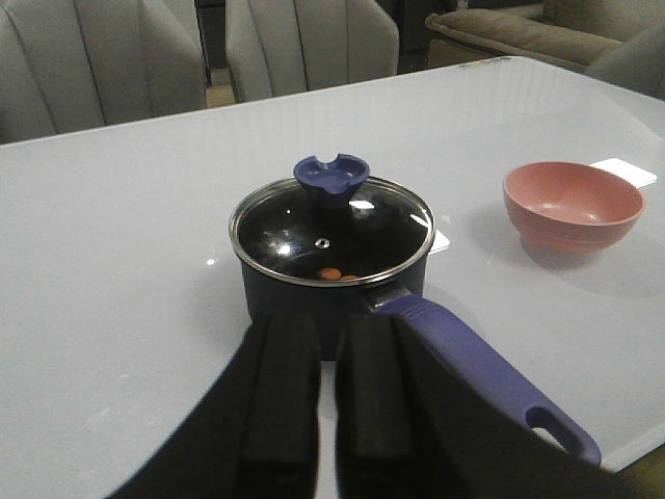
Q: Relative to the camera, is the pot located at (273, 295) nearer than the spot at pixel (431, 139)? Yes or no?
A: yes
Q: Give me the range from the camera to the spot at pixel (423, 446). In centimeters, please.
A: 7.5
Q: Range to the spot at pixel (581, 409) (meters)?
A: 0.378
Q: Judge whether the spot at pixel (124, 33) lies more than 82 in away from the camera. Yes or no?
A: no
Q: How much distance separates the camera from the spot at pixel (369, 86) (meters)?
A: 1.008
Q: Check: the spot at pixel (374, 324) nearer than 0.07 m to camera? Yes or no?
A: no
